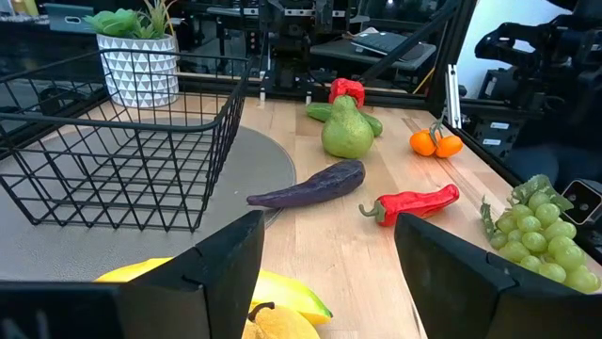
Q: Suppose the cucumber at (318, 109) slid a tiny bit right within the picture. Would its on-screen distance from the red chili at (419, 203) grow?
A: no
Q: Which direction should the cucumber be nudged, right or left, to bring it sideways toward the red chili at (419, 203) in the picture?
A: right
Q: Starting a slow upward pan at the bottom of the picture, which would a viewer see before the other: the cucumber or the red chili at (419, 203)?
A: the red chili
